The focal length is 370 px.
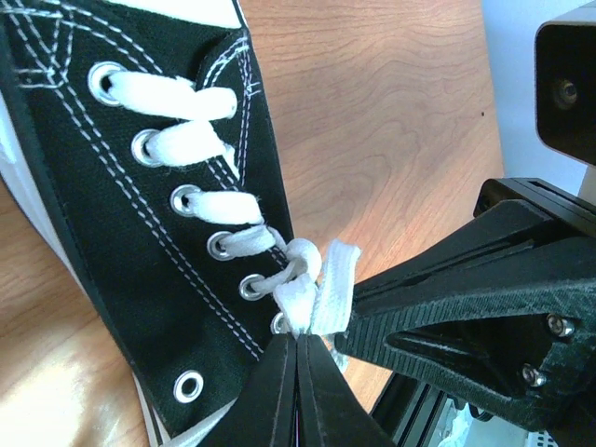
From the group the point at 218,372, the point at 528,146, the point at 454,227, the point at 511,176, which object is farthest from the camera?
the point at 511,176

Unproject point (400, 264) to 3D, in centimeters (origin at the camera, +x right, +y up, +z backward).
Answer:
(3.5, -1.3, -12.0)

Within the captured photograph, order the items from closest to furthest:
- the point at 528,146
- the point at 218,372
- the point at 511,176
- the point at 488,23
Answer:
the point at 218,372, the point at 488,23, the point at 528,146, the point at 511,176

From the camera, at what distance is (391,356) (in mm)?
114

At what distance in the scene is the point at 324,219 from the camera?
0.679 feet

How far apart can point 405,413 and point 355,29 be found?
28.0 centimetres

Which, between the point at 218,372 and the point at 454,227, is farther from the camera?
the point at 454,227

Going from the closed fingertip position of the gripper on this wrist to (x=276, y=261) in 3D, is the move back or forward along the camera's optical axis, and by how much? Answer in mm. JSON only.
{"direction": "forward", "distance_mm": 19}

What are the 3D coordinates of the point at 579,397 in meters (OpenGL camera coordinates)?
(0.089, -0.054, -0.113)

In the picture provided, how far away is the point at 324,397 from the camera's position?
6.4 centimetres

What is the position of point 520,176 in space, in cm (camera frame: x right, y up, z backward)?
(37.4, 8.1, -59.8)

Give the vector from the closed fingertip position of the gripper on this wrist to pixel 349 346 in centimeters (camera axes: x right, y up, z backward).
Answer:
(1.6, -0.3, -1.6)

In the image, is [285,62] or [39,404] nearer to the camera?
[39,404]

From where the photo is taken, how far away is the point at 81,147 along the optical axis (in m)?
0.083

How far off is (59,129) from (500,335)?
14.4cm

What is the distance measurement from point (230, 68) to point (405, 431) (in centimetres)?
28.5

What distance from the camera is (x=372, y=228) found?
9.71 inches

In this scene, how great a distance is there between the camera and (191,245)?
10.3 centimetres

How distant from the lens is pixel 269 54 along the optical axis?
0.583 ft

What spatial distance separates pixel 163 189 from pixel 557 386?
131 mm

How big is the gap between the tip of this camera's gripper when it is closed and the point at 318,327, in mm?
10

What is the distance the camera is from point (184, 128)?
0.299 feet

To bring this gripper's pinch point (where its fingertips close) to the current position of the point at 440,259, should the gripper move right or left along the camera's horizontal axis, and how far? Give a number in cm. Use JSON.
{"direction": "right", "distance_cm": 4.6}

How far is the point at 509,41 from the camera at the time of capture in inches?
20.13

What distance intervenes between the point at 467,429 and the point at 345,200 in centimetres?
31.0

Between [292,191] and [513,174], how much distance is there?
55.3 cm

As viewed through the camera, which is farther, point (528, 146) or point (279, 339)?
point (528, 146)
